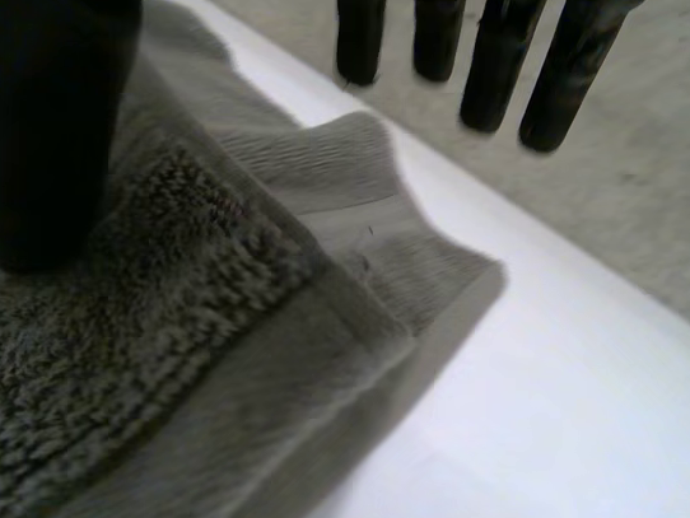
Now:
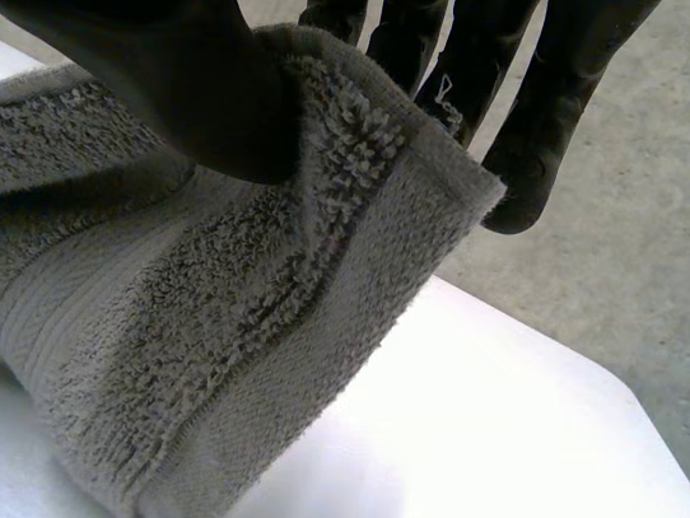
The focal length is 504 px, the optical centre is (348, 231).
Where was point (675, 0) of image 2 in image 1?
out of view
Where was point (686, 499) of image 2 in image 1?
out of view
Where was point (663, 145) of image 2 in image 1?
out of view
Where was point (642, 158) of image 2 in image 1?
out of view
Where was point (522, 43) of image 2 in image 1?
[608, 154]
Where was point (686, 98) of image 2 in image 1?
out of view
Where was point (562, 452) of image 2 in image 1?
out of view
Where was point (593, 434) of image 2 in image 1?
out of view
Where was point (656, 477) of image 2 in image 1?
out of view
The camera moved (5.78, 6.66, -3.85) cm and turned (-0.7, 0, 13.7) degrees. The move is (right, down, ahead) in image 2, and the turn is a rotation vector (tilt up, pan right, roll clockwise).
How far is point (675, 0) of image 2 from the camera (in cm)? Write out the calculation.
Same point in image 1: out of view, so can't triangulate
Estimated depth ≈ 58.4 cm
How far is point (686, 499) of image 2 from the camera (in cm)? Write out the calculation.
Same point in image 1: out of view, so can't triangulate
Estimated depth ≈ 41.1 cm
